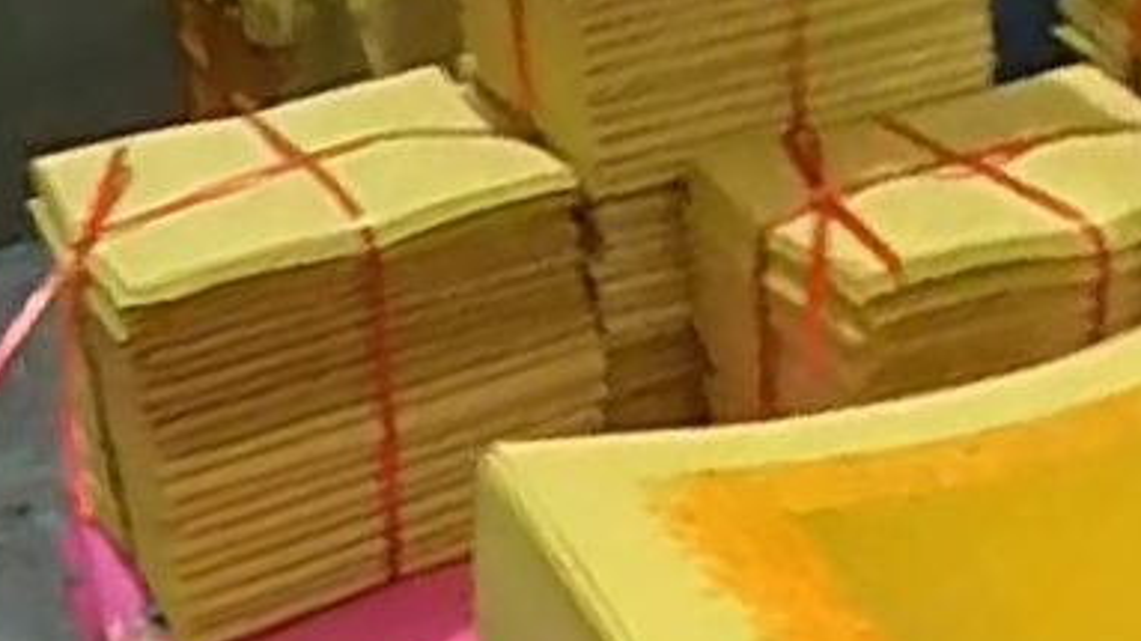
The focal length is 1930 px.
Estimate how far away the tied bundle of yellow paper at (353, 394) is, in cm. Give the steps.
Edge pixels: (74, 412), (591, 296)
True size ≈ 19.0 cm
Size in pixels = √((591 − 74)² + (412 − 296)²) = 530 px
Depth = focal length × true size ÷ size in pixels = 1930 × 19.0 ÷ 530 = 69.2 cm
